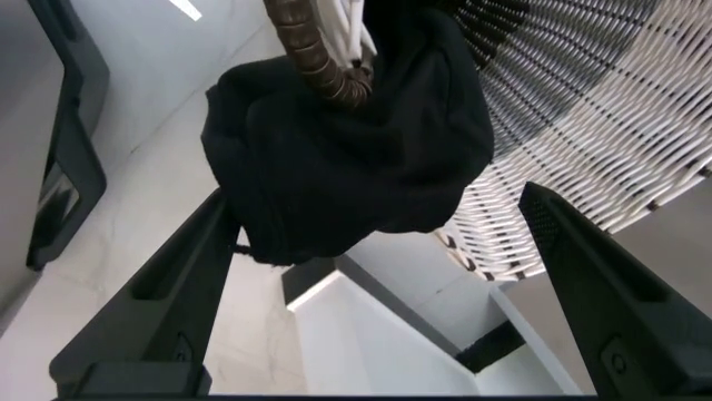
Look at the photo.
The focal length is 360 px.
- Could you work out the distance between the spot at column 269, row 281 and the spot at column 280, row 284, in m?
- Best guess: 0.029 meters.
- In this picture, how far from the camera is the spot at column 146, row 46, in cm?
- It's roughly 52.3 centimeters from the lens.
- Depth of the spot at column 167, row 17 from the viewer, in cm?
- 50.9 centimeters from the camera.
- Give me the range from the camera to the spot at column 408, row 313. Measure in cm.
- Maybe 101.7 centimeters.
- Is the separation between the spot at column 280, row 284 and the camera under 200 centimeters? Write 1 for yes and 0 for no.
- 1
